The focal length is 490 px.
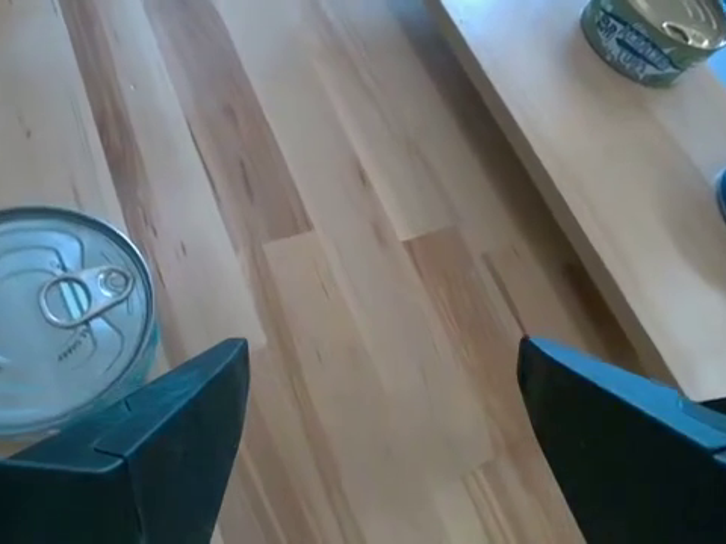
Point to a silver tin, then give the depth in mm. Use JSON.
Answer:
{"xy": [15, 316], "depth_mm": 169}

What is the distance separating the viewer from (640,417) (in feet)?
0.233

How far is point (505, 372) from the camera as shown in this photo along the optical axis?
256mm

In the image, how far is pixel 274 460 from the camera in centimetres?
20.4

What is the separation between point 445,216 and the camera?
0.942 ft

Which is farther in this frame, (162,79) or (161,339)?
(162,79)

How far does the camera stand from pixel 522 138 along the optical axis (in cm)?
27.3

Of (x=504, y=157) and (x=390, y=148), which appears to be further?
(x=504, y=157)

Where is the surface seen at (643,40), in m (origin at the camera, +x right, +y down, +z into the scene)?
(0.170, -0.141, 0.302)

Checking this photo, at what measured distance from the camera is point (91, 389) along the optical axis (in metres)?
0.166

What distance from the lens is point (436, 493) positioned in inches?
8.64

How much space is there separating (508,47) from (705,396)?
0.217 m

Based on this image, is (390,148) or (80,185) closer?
(80,185)

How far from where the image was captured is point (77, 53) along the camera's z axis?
0.841 feet

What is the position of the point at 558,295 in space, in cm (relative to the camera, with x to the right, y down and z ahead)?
(11.3, 1.4, 28.9)

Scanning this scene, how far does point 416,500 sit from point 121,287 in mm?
153

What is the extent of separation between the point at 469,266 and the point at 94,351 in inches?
7.51

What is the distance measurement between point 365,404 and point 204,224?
116 mm
